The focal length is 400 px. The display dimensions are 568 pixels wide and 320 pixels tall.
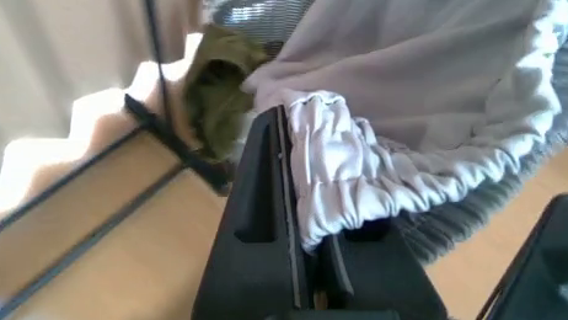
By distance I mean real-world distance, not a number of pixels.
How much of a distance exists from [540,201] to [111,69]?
1157 millimetres

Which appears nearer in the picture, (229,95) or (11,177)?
(229,95)

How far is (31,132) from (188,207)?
15.56 inches

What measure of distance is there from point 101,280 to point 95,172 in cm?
25.2

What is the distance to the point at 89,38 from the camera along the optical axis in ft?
2.796

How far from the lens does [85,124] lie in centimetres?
98.6

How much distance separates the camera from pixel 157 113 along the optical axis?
101.9 cm

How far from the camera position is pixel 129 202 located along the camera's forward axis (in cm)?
90.8

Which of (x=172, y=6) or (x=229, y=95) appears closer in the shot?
(x=229, y=95)

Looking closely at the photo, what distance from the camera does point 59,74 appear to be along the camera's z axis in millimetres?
852

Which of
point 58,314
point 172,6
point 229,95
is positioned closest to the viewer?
point 229,95

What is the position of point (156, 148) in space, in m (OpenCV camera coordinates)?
(-0.318, -0.032, 0.988)

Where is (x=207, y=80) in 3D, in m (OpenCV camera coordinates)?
(-0.104, -0.109, 0.535)

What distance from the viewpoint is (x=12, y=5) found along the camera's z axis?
2.203 feet

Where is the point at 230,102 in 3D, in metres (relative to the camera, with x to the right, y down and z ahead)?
(-0.072, -0.078, 0.530)

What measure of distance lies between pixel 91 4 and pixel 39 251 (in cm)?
52.8

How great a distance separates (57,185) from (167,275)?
33.5 cm

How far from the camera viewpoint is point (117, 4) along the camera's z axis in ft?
2.773

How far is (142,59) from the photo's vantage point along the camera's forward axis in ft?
3.351

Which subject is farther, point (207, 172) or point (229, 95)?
point (207, 172)

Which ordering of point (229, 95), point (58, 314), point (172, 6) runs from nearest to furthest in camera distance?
1. point (229, 95)
2. point (58, 314)
3. point (172, 6)

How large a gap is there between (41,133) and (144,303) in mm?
457

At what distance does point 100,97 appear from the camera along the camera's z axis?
3.245 ft
